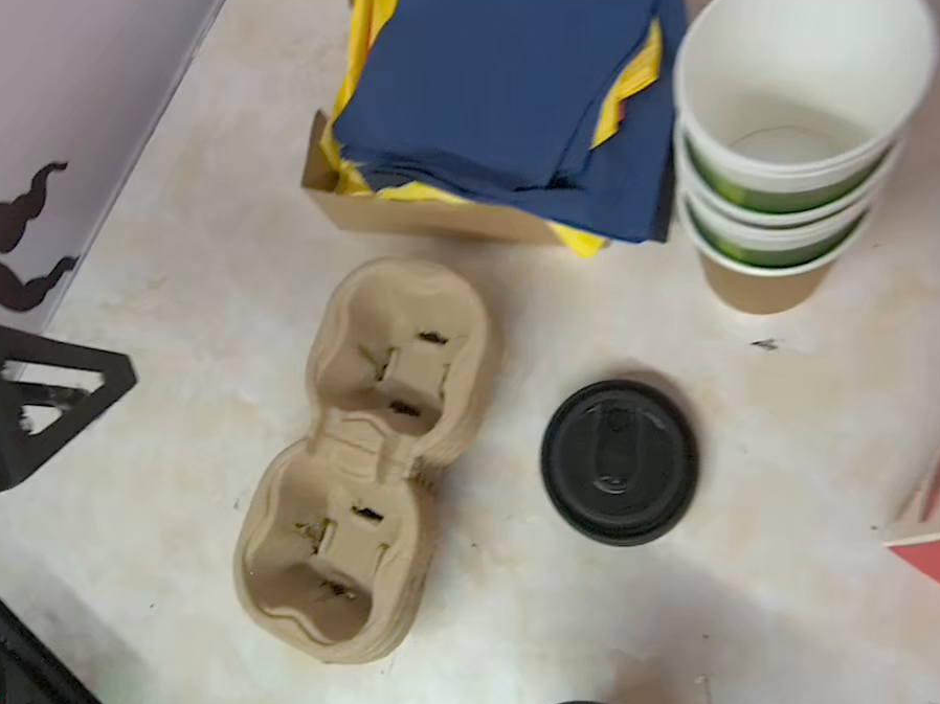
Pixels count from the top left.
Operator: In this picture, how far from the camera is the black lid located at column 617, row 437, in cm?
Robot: around 39.8 cm
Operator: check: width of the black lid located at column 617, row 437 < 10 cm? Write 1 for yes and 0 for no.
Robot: 1
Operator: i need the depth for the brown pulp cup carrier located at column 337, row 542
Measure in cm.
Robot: around 43.2 cm
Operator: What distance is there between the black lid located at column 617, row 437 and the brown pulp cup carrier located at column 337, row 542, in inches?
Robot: around 7.0 in
